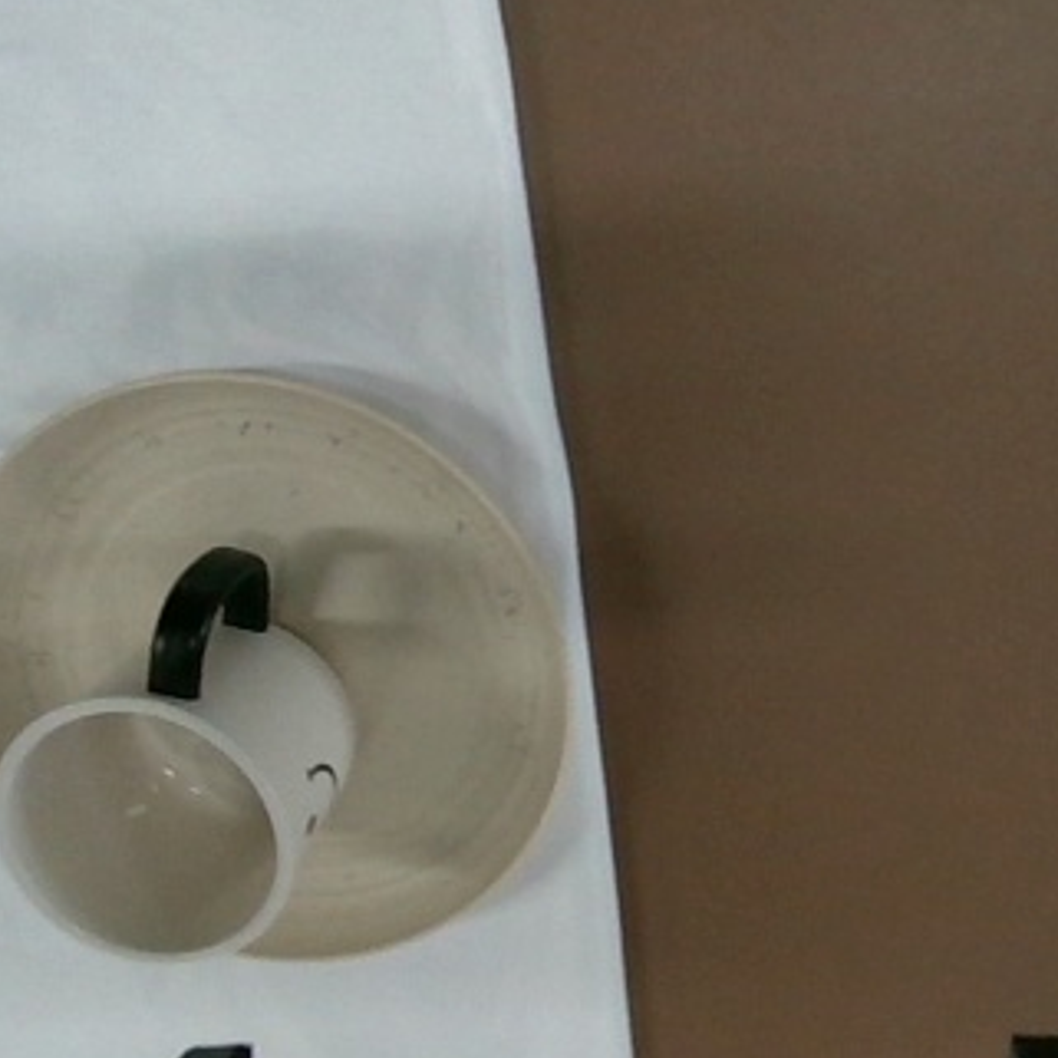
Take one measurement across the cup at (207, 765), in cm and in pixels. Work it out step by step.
Actual size ≈ 11.7 cm
Endpoints: (54, 917), (318, 658)
Apparent size = √((318 − 54)² + (917 − 658)²) = 370 px
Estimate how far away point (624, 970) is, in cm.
50.7
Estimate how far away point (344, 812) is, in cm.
48.3
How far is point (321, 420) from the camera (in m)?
0.44
